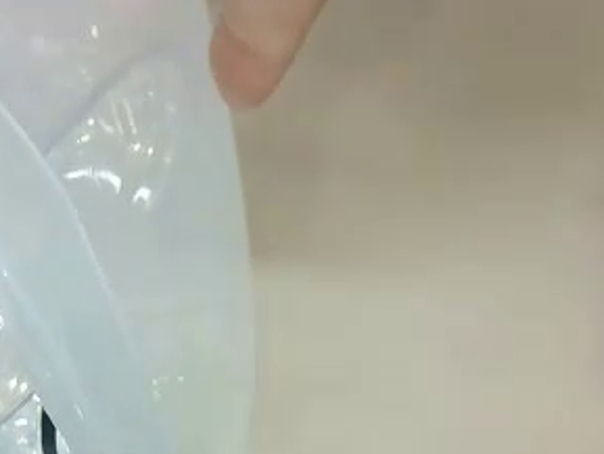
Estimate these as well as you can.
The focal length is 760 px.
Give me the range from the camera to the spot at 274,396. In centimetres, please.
approximately 39.3 cm
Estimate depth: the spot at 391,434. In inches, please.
approximately 15.4 in
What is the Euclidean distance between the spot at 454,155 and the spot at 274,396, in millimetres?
approximately 173 mm
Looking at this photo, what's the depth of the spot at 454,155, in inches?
approximately 11.4 in
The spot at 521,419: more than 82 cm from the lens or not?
nope
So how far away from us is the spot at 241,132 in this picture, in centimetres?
approximately 30.3 cm
